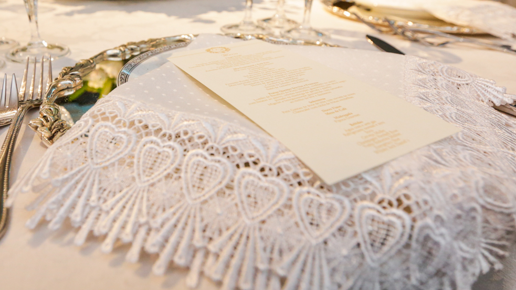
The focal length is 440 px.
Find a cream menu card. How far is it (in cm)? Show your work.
Location: (313, 106)
Endpoints: (171, 55), (446, 136)
Span in the image = sqrt((446 - 171)^2 + (136 - 55)^2) = 287 px
Real span ≈ 19.5 cm
Depth = focal length * real span / span in the image = 440 * 19.5 / 287 = 29.9 cm
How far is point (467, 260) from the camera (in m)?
0.225
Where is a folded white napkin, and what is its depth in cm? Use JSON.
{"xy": [455, 9], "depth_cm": 62.6}
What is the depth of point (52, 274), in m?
0.228
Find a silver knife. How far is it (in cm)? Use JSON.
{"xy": [515, 106], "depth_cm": 36.6}
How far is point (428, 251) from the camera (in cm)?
22.4
